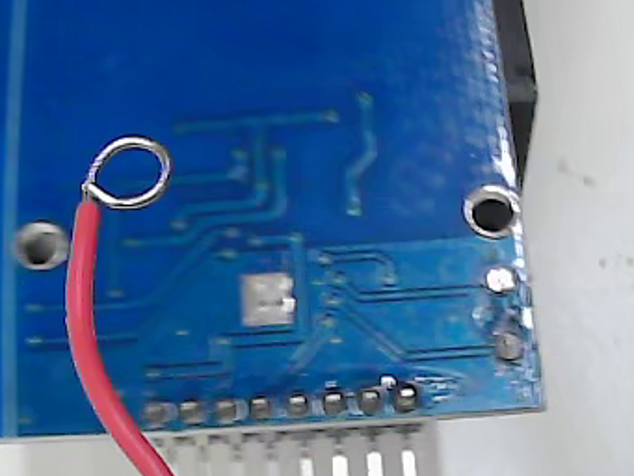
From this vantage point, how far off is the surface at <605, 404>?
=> 0.267 m
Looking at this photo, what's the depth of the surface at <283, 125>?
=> 0.207 m
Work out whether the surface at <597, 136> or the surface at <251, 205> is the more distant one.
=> the surface at <597, 136>
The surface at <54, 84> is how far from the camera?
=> 0.212 m
